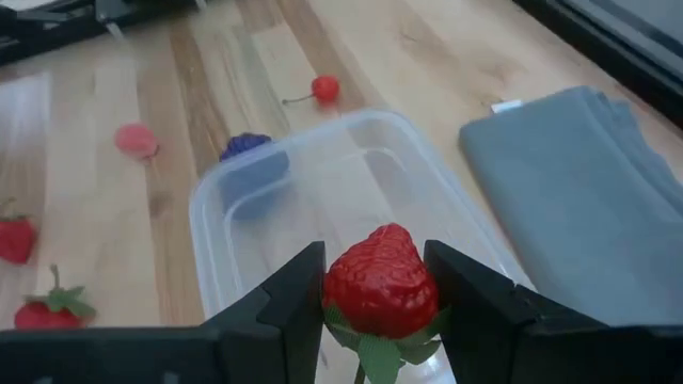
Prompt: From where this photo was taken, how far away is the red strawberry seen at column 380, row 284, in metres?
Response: 0.083 metres.

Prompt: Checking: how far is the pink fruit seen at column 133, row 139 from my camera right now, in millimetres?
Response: 297 millimetres.

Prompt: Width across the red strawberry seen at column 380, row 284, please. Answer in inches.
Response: 1.0 inches.

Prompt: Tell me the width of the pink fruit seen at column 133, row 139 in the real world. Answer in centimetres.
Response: 3.5 centimetres.

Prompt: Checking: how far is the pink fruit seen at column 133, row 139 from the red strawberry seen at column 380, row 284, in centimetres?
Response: 29.5 centimetres.

